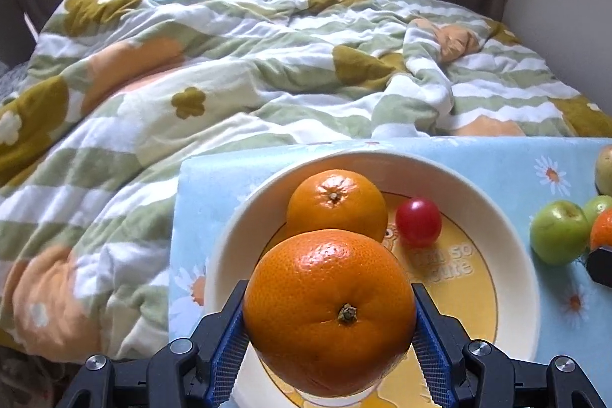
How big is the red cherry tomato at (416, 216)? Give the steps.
Actual size ≈ 3.4 cm
Edges: (412, 198), (425, 248)
Apparent size = √((425 − 412)² + (248 − 198)²) = 52 px
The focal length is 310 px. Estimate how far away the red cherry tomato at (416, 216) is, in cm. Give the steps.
Depth = focal length × actual size ÷ apparent size = 310 × 3.4 ÷ 52 = 20.3 cm
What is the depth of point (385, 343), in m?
0.082
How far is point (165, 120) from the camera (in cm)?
47.8
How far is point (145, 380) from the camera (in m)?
0.063
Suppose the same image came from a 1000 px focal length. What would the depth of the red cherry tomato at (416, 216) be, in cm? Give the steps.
Depth = focal length × actual size ÷ apparent size = 1000 × 3.4 ÷ 52 = 65.4 cm
